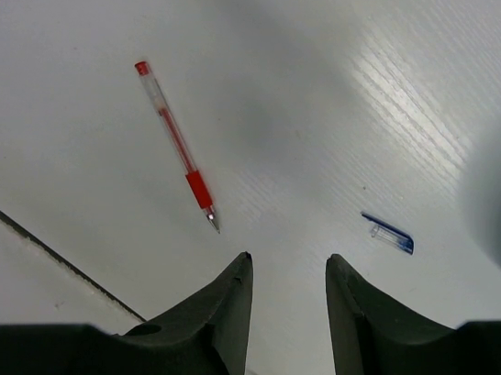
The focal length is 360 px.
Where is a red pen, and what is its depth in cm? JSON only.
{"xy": [194, 177], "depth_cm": 27.8}
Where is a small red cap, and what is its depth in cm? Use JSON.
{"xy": [143, 67], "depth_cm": 25.2}
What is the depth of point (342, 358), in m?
0.11
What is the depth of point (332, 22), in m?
0.23
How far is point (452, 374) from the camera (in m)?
0.04
